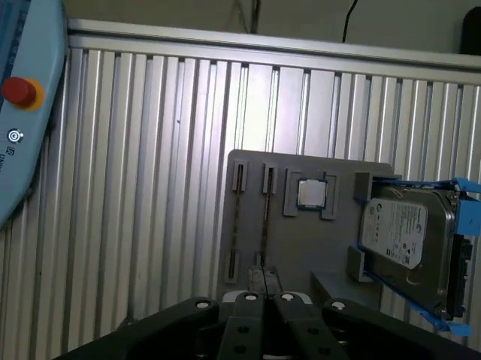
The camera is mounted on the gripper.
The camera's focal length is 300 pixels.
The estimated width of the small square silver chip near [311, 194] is 34 mm.
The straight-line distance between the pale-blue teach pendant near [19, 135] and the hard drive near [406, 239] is 423 mm.
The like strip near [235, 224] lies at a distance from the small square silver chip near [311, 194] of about 99 mm.
